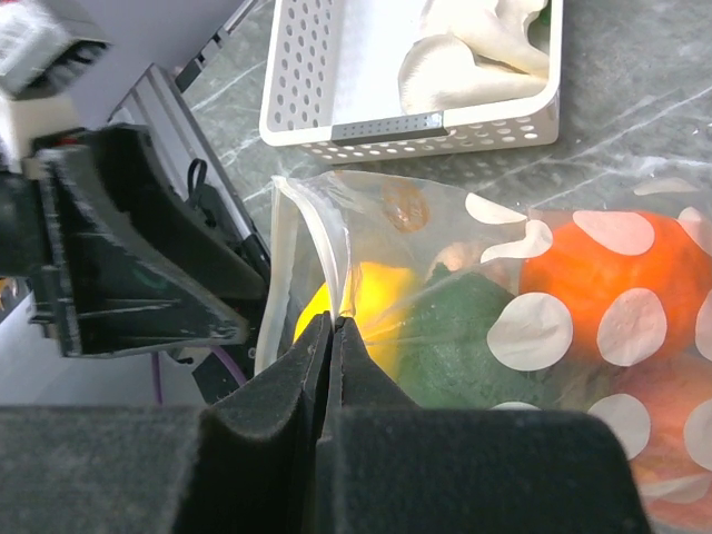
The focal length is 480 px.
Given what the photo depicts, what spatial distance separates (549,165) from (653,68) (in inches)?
3.49

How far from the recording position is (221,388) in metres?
0.440

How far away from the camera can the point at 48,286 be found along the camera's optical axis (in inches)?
8.70

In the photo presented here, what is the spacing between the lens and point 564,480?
0.030 metres

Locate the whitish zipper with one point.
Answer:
[288,256]

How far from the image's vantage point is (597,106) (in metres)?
0.331

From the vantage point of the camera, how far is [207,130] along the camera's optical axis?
515 mm

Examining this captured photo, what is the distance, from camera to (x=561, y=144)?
0.338 metres

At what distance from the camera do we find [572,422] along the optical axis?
3.3 centimetres

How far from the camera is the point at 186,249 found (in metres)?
0.284

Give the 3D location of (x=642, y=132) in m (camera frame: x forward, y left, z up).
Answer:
(0.315, -0.188, 0.088)

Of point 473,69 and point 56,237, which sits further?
point 473,69

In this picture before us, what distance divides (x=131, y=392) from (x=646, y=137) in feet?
1.670

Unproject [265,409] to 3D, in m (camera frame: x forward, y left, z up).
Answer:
(0.077, 0.014, -0.023)

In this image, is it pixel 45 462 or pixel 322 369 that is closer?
pixel 45 462

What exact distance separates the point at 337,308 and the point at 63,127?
0.182 m

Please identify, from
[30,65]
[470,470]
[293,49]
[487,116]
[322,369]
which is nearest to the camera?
[470,470]

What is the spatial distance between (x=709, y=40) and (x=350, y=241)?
0.993 ft
